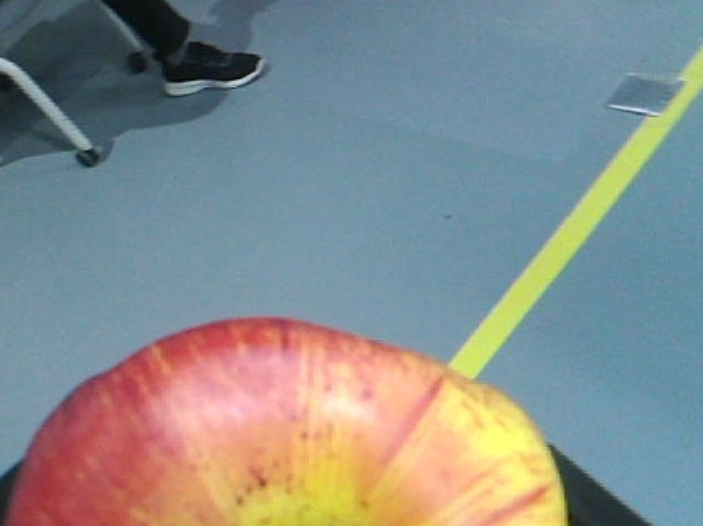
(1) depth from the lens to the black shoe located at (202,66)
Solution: Around 227.5 centimetres
